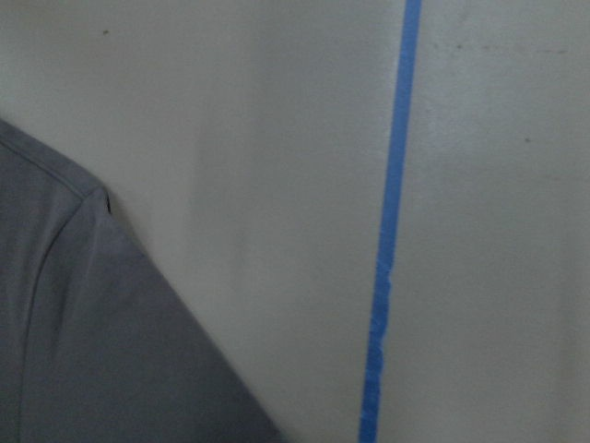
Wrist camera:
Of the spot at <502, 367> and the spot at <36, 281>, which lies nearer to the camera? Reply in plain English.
Comparing how far the spot at <502, 367> and the spot at <36, 281> are from the camera, the nearer is the spot at <502, 367>.
